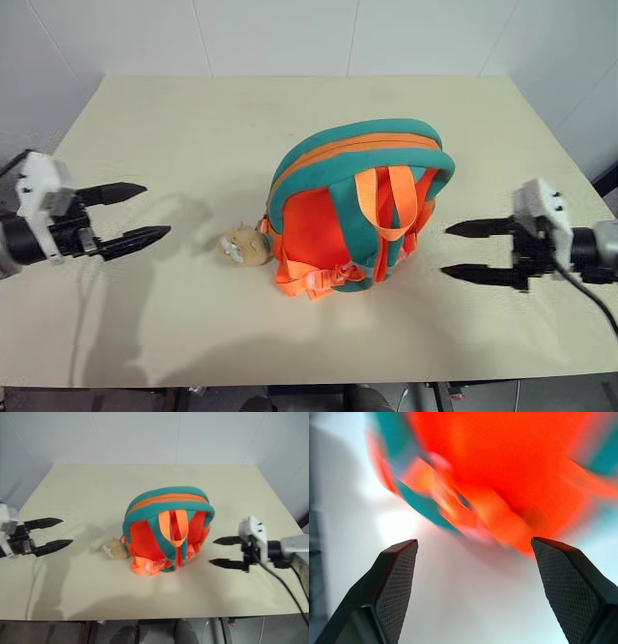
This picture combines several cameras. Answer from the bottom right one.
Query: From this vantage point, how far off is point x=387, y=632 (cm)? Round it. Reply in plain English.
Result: Along the camera's viewing axis, point x=387, y=632 is 6 centimeters out.
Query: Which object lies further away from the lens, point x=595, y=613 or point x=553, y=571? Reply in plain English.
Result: Between point x=553, y=571 and point x=595, y=613, the one that lies farther from the camera is point x=553, y=571.
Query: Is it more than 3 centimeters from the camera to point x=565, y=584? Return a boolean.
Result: true
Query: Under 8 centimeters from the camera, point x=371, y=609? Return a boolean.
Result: true
